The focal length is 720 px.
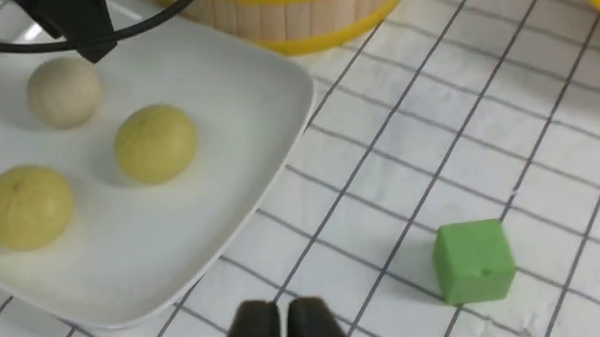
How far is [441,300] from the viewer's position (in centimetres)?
42.9

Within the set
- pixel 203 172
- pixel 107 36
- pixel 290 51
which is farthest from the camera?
pixel 290 51

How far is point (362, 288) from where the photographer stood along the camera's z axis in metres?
0.434

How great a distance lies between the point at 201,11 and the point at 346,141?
146 mm

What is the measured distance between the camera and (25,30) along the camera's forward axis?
1.817ft

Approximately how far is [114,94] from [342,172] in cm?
17.8

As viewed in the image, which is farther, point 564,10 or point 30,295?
point 564,10

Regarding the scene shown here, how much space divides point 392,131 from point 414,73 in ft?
0.191

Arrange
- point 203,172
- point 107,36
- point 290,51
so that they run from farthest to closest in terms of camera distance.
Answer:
point 290,51 → point 203,172 → point 107,36

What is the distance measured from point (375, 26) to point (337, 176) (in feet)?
0.481

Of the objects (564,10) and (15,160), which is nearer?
(15,160)

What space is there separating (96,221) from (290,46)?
0.644ft

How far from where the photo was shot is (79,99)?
48.4 cm

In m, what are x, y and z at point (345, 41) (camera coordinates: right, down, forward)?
(0.035, -0.098, 0.556)

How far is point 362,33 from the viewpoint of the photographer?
0.562 m

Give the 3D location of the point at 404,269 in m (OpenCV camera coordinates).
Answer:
(0.063, 0.061, 0.441)

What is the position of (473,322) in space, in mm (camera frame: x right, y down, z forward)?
(98, 87, 420)

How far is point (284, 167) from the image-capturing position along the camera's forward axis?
0.490 metres

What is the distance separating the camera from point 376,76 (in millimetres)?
536

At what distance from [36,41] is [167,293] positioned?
253mm

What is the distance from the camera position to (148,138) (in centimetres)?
44.7

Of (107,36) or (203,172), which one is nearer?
(107,36)

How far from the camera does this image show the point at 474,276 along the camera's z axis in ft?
1.318
